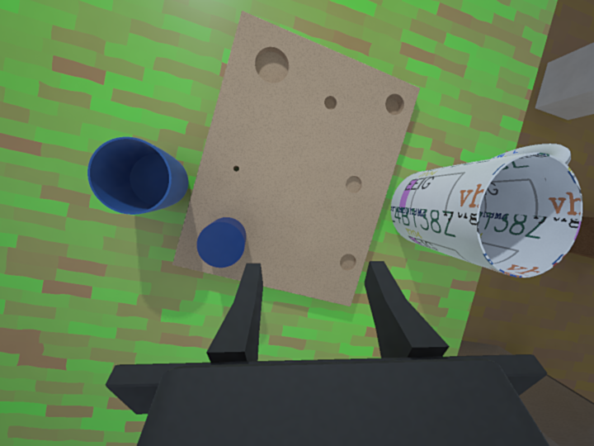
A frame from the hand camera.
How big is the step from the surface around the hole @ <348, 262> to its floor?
Approximately 4 mm
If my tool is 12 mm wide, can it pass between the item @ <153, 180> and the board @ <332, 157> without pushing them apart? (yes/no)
No
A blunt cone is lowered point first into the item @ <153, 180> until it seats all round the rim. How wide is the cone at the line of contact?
Approximately 44 mm
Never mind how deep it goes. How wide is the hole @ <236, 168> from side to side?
Approximately 5 mm
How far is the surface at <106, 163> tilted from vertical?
Approximately 1°
